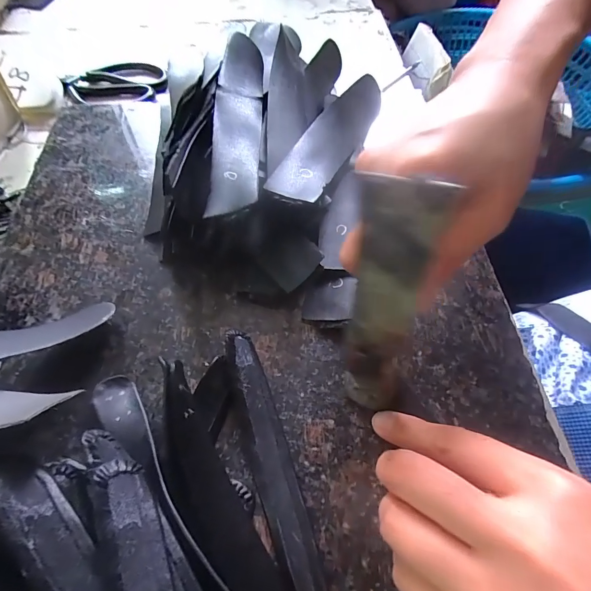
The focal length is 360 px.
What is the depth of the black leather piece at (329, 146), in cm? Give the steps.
Edges: (374, 78), (278, 197)
Physical span: about 12.0 cm
Apparent span = sqrt((374 - 278)^2 + (197 - 78)^2) = 153 px
Depth = focal length * physical span / apparent span = 360 * 12.0 / 153 = 28.2 cm
